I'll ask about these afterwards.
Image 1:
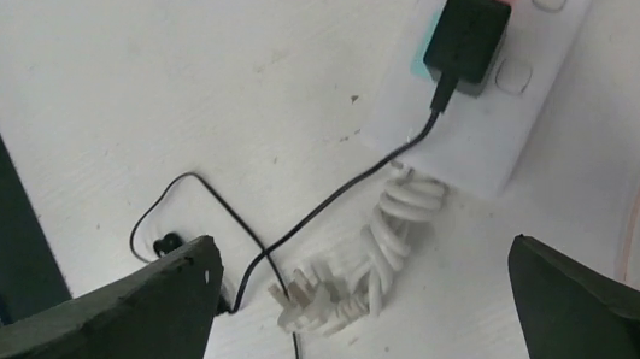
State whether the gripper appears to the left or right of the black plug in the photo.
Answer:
Left.
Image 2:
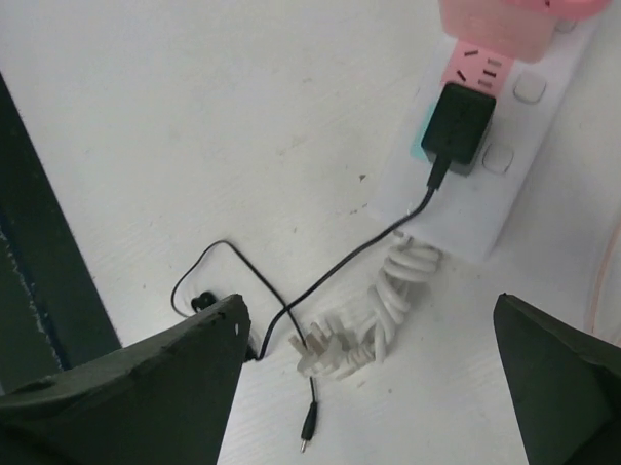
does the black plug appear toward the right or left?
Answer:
Right.
